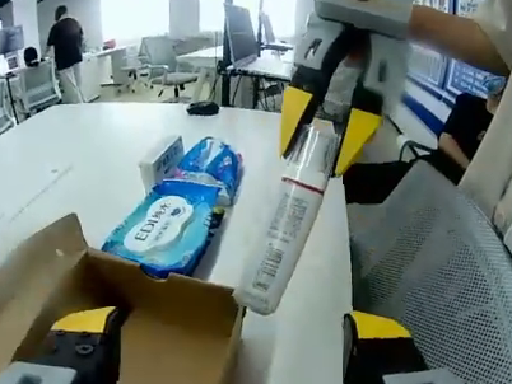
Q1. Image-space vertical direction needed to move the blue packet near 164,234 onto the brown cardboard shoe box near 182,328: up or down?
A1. Down.

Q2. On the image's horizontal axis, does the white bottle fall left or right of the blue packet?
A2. Right.

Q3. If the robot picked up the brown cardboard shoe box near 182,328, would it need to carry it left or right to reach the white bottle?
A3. Right.

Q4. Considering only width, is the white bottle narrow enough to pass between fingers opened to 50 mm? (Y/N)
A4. Y.

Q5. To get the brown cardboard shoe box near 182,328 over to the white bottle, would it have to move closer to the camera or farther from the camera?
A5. Closer.

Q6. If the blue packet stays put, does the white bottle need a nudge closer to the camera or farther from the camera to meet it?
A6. Farther.

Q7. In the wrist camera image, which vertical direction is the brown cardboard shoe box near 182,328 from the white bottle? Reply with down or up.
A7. Down.

